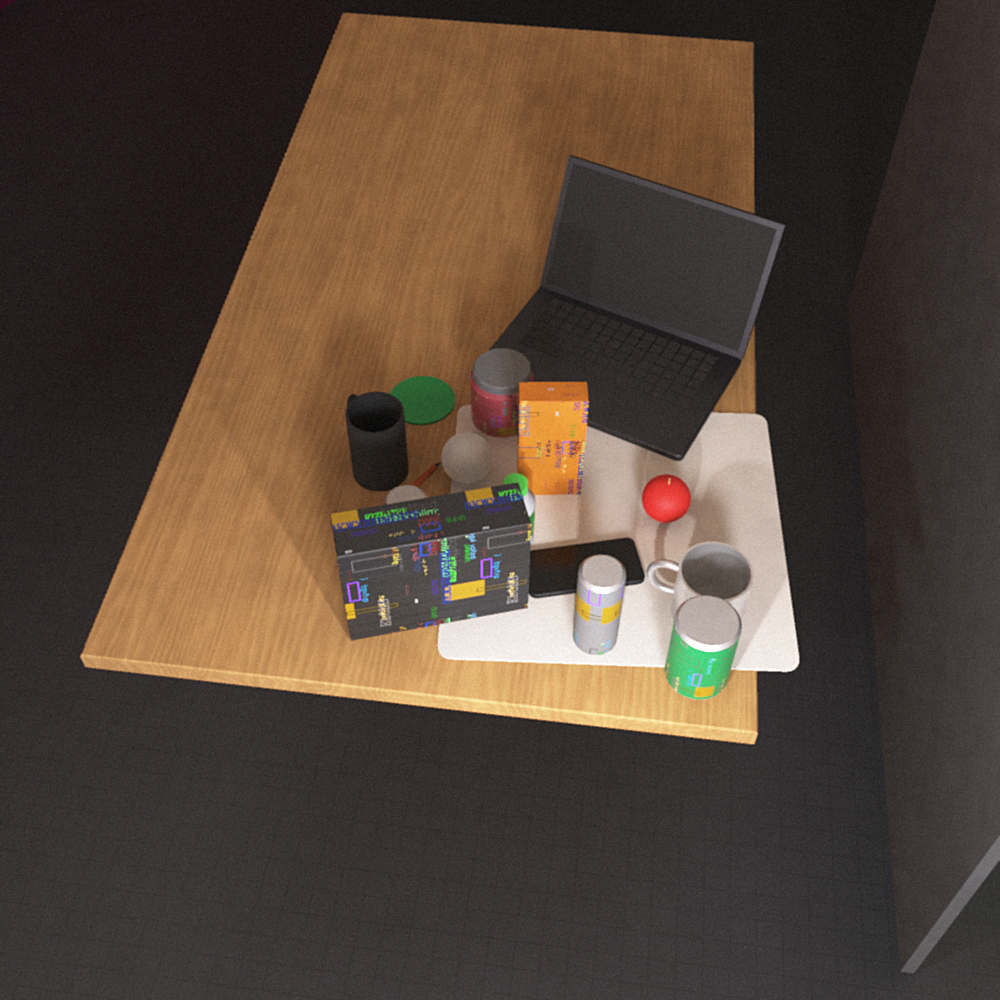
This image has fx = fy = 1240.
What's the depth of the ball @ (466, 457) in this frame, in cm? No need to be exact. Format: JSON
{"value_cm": 158}
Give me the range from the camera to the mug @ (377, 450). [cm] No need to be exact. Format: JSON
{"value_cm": 156}
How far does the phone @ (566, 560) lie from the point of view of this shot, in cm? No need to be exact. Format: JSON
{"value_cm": 154}
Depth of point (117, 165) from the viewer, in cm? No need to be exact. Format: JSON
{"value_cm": 313}
